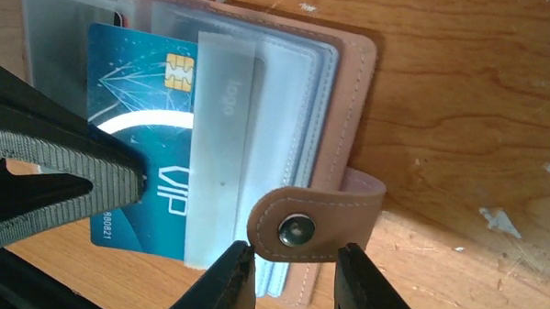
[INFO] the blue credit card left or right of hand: Left
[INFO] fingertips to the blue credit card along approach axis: 1.4 in
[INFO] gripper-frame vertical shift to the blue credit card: Up by 1.5 in
